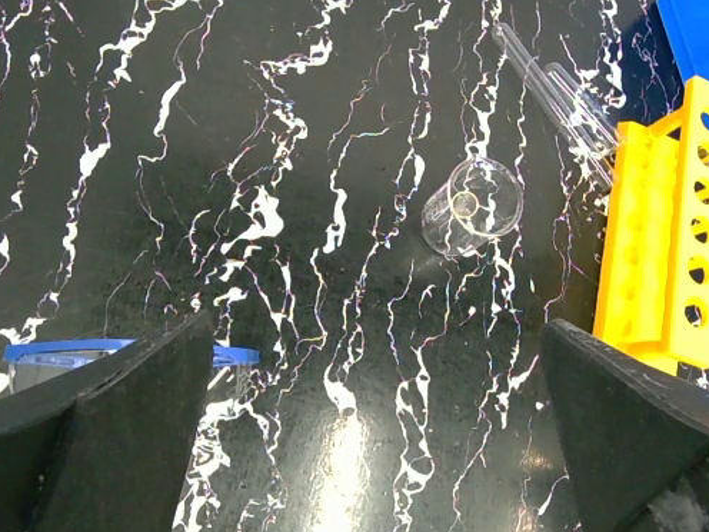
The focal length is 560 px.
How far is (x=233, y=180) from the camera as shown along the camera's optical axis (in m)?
0.416

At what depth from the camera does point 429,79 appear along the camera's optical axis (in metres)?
0.474

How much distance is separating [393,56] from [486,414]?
303 mm

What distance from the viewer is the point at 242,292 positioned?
399mm

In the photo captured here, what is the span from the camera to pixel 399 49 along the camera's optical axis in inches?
18.68

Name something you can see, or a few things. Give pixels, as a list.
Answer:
- clear beaker [473,205]
- blue-rimmed clear dish [85,353]
- rack [669,235]

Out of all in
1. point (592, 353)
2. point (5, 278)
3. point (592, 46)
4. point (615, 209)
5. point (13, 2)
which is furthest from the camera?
point (592, 46)

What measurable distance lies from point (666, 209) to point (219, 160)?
14.72 inches

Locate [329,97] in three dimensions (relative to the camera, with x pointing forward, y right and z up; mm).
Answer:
(449, -20, 136)

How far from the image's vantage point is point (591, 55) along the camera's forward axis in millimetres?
523

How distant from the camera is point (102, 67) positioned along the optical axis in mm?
413

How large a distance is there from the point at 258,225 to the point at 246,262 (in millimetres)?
29

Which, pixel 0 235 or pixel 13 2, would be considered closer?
pixel 0 235

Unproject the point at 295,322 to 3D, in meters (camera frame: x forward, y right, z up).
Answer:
(0.402, -0.042, -0.040)

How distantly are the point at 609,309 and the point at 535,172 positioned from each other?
0.435 ft

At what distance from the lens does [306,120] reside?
44.0 centimetres

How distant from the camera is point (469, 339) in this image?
429 mm

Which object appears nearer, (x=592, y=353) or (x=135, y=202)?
(x=592, y=353)
